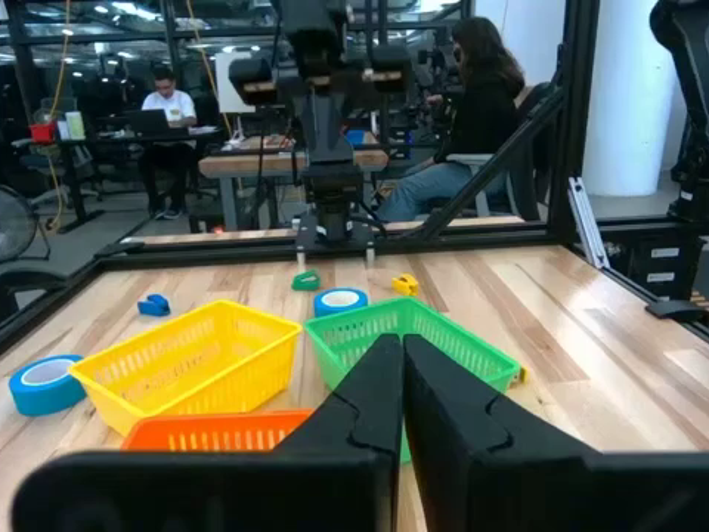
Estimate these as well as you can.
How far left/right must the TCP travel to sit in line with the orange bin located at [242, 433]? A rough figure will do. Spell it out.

eight centimetres to the left

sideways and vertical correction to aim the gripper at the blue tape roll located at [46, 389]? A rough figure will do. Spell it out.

twenty-seven centimetres to the left, then seventeen centimetres down

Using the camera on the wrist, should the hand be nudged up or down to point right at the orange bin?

down

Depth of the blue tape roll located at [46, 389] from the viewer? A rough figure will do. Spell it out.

forty centimetres

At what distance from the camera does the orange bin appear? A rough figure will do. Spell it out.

thirty centimetres

